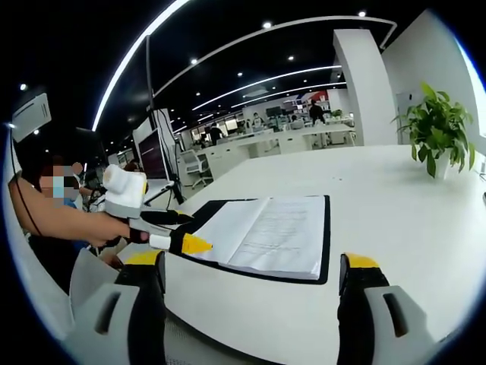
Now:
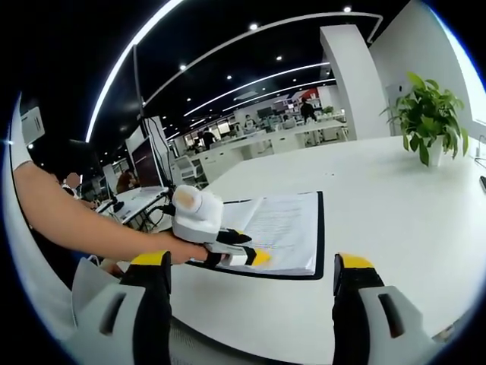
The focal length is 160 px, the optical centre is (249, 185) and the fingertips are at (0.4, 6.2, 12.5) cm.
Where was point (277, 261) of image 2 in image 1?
[282, 263]
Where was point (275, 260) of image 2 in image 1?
[280, 262]
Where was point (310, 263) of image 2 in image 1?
[315, 267]
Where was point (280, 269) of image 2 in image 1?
[285, 271]
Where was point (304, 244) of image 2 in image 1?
[310, 248]
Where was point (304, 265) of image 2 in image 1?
[309, 269]
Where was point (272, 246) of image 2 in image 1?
[277, 248]
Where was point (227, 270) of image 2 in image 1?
[230, 269]
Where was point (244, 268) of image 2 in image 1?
[248, 269]
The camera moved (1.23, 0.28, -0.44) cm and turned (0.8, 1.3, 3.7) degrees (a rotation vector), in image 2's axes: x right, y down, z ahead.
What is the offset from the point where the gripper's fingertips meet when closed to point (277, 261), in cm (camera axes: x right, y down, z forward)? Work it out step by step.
In image 1: (282, 263)
Lens distortion: small
Corrected for the turn = (282, 263) rotated by (-0.8, -1.3, -3.7) degrees = (283, 263)
Shift in x = 283 - 277 = 6 px, too small to triangulate
Depth by eye ~ 27.3 cm
Right of the camera ~ 5.2 cm
Down from the camera ~ 14.2 cm
From the fingertips = (right, down, depth) - fingertips = (5.2, 14.2, 27.3) - (0.4, 6.2, 12.5) = (4.8, 8.0, 14.8) cm
Between the fingers? no
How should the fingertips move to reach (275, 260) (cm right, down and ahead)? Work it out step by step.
In image 1: (280, 262)
Lens distortion: small
Corrected for the turn = (280, 262) rotated by (-0.8, -1.3, -3.7) degrees = (281, 262)
Shift in x = 281 - 275 = 6 px, too small to triangulate
Depth by eye ~ 27.9 cm
Right of the camera ~ 4.9 cm
Down from the camera ~ 14.2 cm
From the fingertips = (right, down, depth) - fingertips = (4.9, 14.2, 27.9) - (0.4, 6.2, 12.5) = (4.5, 8.0, 15.4) cm
Between the fingers? no
